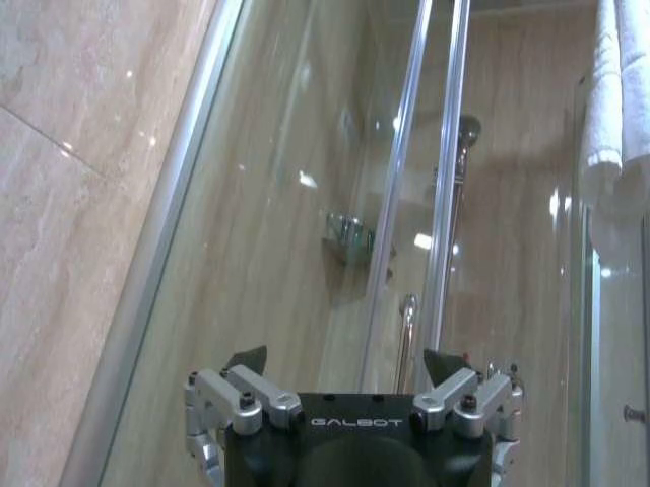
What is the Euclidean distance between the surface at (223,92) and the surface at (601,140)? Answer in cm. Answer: 65.5 cm
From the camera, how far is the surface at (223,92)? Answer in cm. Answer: 63.0 cm
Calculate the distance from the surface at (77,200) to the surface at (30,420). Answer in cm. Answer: 21.8 cm
